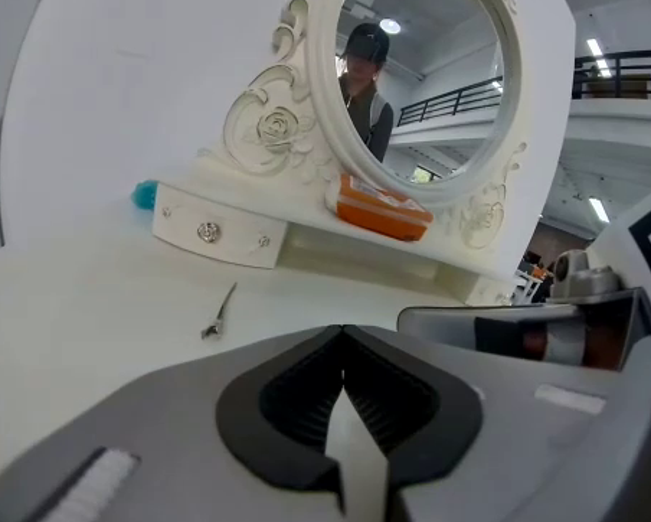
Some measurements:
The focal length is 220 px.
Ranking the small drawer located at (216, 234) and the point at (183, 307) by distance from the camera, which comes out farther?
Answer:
the small drawer located at (216, 234)
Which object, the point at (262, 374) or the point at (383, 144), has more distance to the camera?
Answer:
the point at (383, 144)
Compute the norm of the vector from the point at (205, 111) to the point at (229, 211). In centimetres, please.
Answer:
19.6 cm
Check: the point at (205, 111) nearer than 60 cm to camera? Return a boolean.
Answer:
true
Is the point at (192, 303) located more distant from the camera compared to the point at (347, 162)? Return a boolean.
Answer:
false
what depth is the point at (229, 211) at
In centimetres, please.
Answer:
24.2 cm
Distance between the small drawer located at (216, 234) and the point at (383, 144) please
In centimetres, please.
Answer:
32.5 cm
